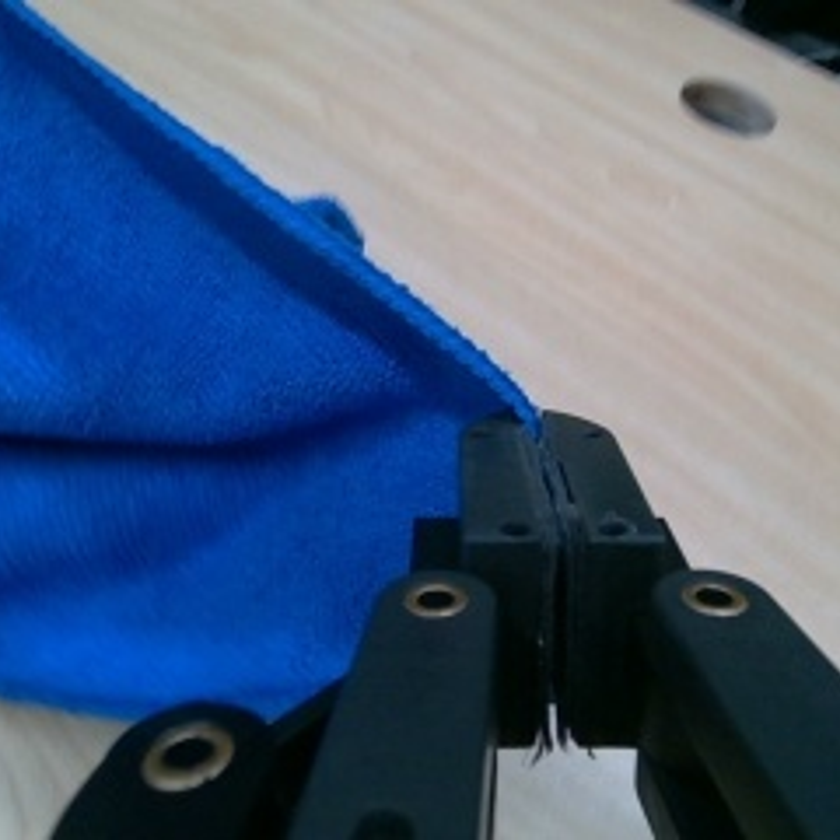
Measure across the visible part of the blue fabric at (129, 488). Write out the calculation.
Actual size ≈ 12.1 cm
Edges: (129, 89), (129, 712)
Apparent size = 712 − 89 = 623 px
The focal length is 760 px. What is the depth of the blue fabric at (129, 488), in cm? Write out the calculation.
Distance = focal length × actual size / apparent size = 760 × 12.1 / 623 = 14.8 cm
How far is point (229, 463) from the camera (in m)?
0.147
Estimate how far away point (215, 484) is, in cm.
14.8
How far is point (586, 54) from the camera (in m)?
0.386
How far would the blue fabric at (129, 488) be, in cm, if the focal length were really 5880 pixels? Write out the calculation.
Distance = focal length × actual size / apparent size = 5880 × 12.1 / 623 = 114.2 cm
